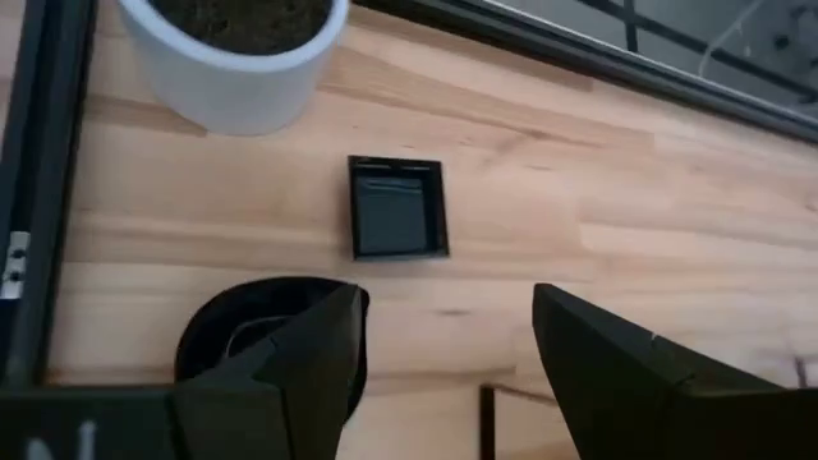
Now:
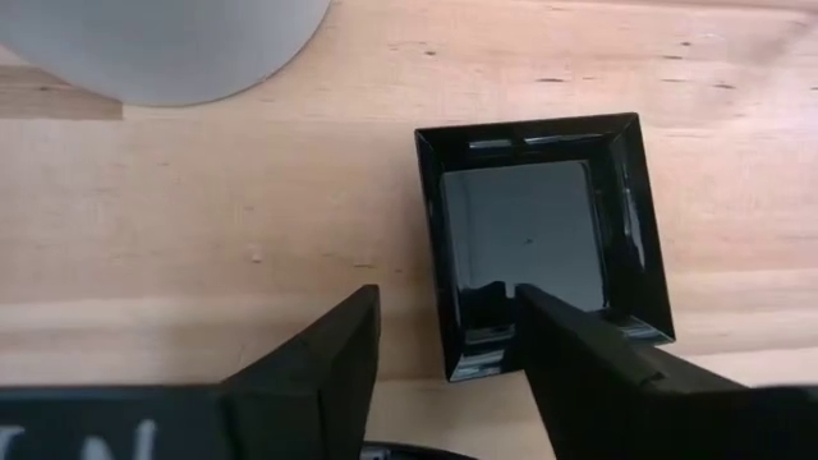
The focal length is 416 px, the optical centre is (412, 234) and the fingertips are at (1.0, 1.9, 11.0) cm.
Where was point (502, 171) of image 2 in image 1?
[384, 181]
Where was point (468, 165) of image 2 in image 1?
[370, 175]
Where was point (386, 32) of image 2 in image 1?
[335, 115]
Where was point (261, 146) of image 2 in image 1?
[275, 158]
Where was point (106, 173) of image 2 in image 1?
[198, 162]
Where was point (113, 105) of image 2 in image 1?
[201, 130]
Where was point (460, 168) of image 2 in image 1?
[367, 175]
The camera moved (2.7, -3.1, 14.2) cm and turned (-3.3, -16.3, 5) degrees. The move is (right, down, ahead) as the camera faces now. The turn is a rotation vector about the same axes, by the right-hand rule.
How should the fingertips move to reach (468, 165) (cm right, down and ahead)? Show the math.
In image 1: (370, 175)
Lens distortion: small, but the parallax is too slight for a reliable depth
Estimated depth: about 11.1 cm
Right of the camera = (x - centre x) * depth / focal length = (468 - 412) * 11.1 / 416 = 1.5 cm
Down from the camera = (y - centre y) * depth / focal length = (165 - 234) * 11.1 / 416 = -1.8 cm
Offset = (right, down, depth) - fingertips = (1.5, -1.8, 11.1) - (1.0, 1.9, 11.0) = (0.5, -3.7, 0.1) cm
Between the fingers? no
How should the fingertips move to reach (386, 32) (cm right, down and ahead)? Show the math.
In image 1: (335, 115)
Lens distortion: small
Without the rotation = (335, 115) rotated by (3.3, 16.3, -5) degrees = (443, 93)
Disparity in y = 93 - 32 = 61 px
Pixels from centre = 93 - 234 = -141 px
Depth = (focal length * move down - pixels from centre * move ahead) / disparity = (416 * (-3.1) - (-141) * 14.2) / 61 = (-1289.6 - (-2002.2)) / 61 = 712.6 / 61 = 11.7 cm
Right of the camera = (x - centre x) * depth / focal length = (386 - 412) * 11.7 / 416 = -0.7 cm
Down from the camera = (y - centre y) * depth / focal length = (32 - 234) * 11.7 / 416 = -5.7 cm
Offset = (right, down, depth) - fingertips = (-0.7, -5.7, 11.7) - (1.0, 1.9, 11.0) = (-1.7, -7.6, 0.7) cm
Between the fingers? no
